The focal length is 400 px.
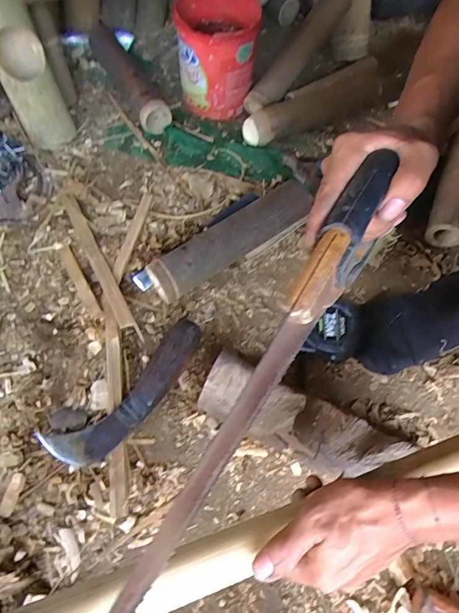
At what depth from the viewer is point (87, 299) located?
0.539 meters

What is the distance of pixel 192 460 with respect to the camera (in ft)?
1.509

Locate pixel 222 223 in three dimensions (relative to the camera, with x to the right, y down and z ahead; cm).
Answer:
(-1.0, -11.5, 55.6)

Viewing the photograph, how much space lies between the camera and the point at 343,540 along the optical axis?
285 millimetres

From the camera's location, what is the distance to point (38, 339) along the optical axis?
1.710ft

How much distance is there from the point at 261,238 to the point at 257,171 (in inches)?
6.24

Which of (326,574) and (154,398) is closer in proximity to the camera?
(326,574)

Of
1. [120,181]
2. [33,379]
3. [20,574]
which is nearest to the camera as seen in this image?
[20,574]

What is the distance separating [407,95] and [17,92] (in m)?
0.565

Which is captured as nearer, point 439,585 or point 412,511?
point 412,511

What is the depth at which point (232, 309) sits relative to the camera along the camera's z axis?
56.0 centimetres

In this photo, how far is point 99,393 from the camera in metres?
0.488

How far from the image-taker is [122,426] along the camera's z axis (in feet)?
1.503

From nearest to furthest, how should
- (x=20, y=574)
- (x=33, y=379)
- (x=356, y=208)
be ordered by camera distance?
(x=356, y=208) → (x=20, y=574) → (x=33, y=379)

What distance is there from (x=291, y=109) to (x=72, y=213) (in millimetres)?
413

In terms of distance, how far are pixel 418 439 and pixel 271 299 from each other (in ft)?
0.837

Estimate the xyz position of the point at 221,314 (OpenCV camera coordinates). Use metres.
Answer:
(-0.012, 0.012, 0.555)

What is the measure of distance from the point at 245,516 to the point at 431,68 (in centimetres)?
48.0

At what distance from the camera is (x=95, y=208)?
0.626 metres

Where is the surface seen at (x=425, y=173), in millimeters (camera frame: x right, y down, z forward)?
(137, -92, 278)

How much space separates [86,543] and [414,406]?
1.350ft

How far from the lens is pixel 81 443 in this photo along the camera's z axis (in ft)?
1.480
